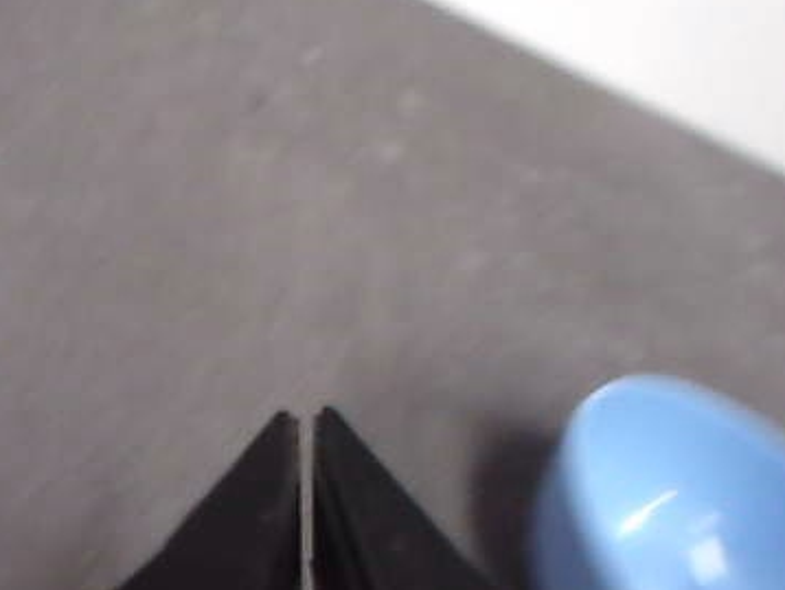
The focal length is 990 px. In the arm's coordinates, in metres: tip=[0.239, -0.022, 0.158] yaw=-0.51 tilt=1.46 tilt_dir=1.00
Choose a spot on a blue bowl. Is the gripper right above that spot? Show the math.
Blue bowl: at (720, 560)
Where the gripper would land: below the picture
Gap right in the picture ≈ 0.211 m
Gap up in the picture ≈ 0.153 m
Picture right, in the arm's axes = (cos(yaw), sin(yaw)) = (cos(-0.51), sin(-0.51)) = (0.873, -0.488)
Picture up, in the arm's axes = (-sin(yaw), cos(yaw)) = (0.488, 0.873)
Move = gap right × picture right + gap up × picture up = 0.211 × (0.873, -0.488) + 0.153 × (0.488, 0.873) = (0.259, 0.031) m
New position = tip + move = (0.239, -0.022) + (0.259, 0.031) = (0.498, 0.009) m
Distance to move = √(0.259² + 0.031²) = 0.261 m
Lined up (within 0.02 m)? 0.261 ≥ 0.02, so no
